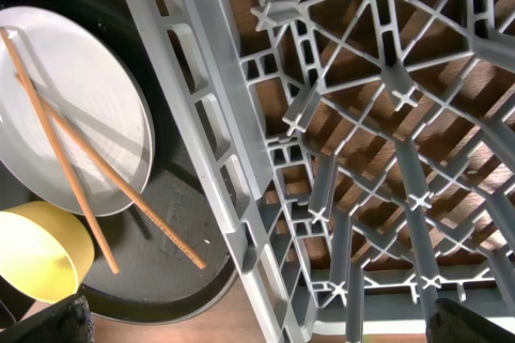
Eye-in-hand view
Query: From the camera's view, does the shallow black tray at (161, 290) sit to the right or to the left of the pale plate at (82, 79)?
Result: right
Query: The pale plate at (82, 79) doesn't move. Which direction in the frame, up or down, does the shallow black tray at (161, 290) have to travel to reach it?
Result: up
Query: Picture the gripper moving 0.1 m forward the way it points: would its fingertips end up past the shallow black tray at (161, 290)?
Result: no
